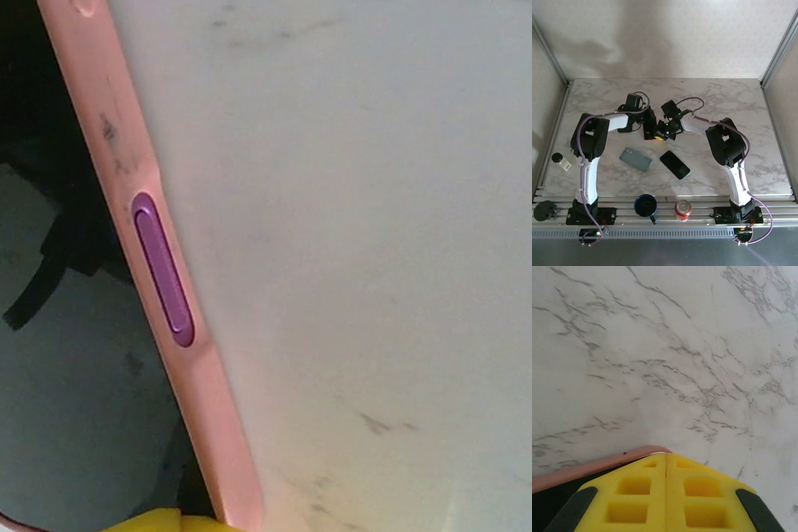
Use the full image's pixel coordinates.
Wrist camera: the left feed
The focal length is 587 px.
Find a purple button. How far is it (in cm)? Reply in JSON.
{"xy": [165, 277], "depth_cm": 7.9}
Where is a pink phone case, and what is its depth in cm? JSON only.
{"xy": [93, 106], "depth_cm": 7.3}
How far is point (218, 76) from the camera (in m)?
0.069
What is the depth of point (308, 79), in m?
0.064
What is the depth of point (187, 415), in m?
0.083
